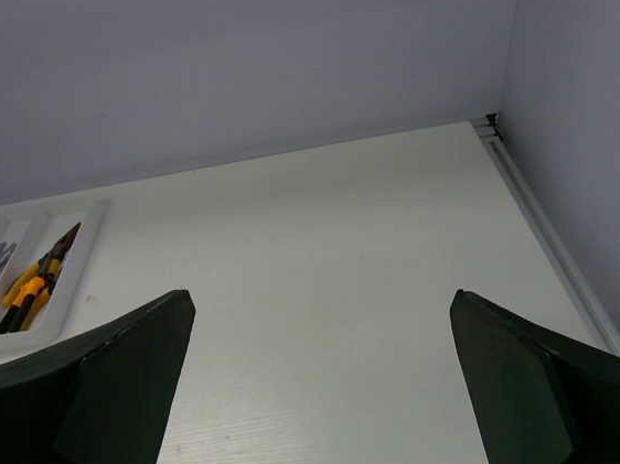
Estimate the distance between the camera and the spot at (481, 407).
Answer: 118 millimetres
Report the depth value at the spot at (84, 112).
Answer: 709 millimetres
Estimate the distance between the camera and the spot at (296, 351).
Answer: 499 millimetres
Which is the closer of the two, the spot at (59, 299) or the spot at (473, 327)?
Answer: The spot at (473, 327)
